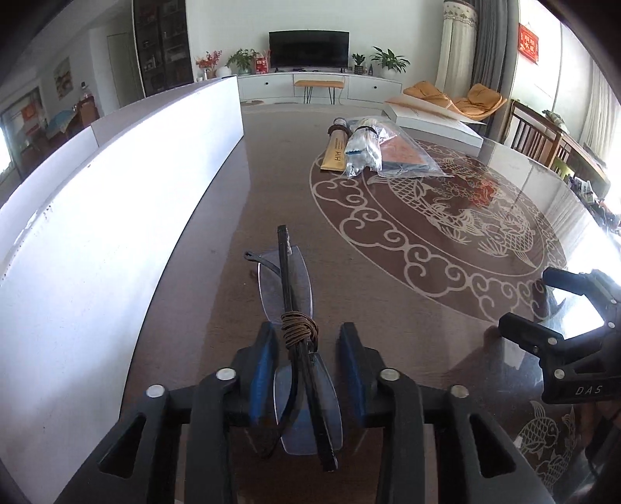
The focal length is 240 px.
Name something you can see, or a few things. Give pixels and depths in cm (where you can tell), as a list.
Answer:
- gold tube (336,154): 23.7 cm
- brown cord (297,330)
- white board (116,186): 9.7 cm

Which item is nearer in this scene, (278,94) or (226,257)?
(226,257)

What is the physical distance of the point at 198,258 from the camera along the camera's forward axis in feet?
0.522

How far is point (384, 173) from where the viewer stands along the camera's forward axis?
22.3 centimetres

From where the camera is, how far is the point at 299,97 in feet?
6.873

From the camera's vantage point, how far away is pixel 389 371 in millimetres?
75

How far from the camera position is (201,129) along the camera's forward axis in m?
0.186

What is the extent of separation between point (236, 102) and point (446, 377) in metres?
0.358

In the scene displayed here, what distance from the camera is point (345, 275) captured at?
0.480 ft

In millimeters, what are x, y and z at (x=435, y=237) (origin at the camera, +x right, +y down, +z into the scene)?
(102, -23, 164)

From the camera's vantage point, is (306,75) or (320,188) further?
(306,75)

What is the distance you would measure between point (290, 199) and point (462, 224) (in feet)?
0.511

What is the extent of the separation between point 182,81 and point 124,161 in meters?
3.173

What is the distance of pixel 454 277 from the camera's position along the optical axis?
5.54 inches

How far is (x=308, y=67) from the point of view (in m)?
1.931

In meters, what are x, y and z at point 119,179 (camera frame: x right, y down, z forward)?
(-0.105, -0.050, 0.098)

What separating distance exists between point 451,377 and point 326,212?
146mm

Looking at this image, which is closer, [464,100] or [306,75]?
[464,100]
